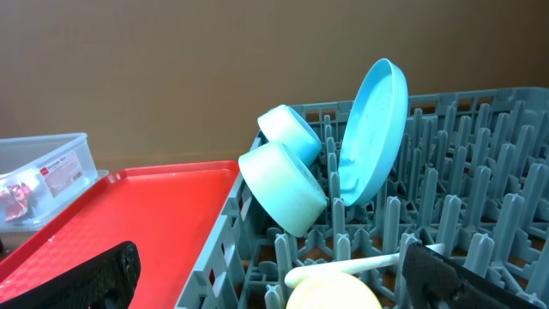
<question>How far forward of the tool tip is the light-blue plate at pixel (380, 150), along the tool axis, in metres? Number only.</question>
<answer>0.184</answer>
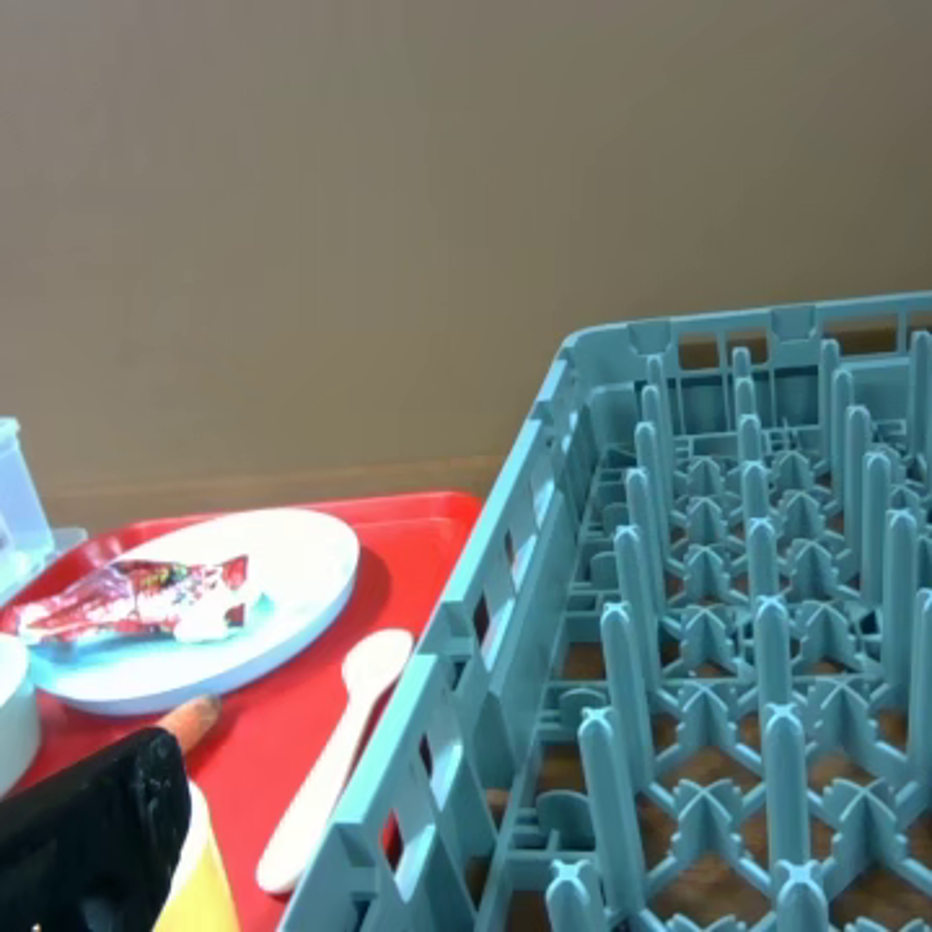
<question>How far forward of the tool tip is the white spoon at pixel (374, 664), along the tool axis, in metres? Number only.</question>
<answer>0.268</answer>
